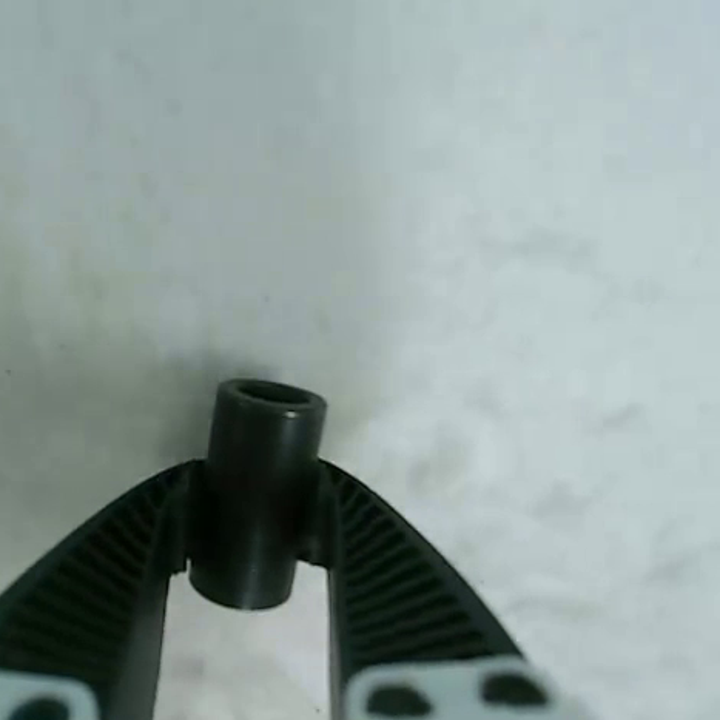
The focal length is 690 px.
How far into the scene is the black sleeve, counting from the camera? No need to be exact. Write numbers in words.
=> five inches
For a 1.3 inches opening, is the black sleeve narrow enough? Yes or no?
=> yes
